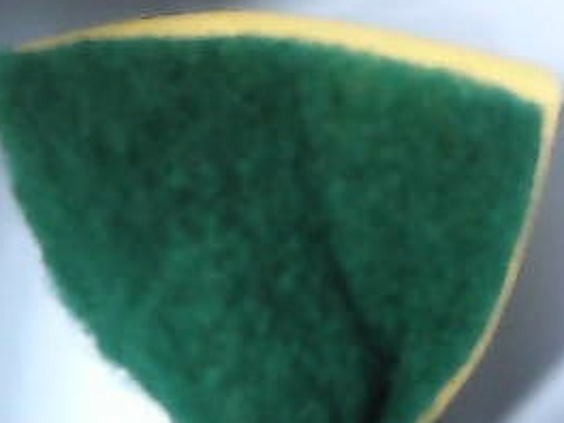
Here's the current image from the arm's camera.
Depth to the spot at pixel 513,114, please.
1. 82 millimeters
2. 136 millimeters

2.

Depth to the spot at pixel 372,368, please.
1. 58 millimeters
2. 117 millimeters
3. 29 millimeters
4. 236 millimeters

2.

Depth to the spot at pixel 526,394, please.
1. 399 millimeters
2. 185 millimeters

2.

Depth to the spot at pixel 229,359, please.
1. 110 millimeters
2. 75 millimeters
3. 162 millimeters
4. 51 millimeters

1.

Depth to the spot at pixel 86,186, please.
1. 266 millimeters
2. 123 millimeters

2.

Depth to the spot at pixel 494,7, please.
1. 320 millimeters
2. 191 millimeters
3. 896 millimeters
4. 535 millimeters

2.

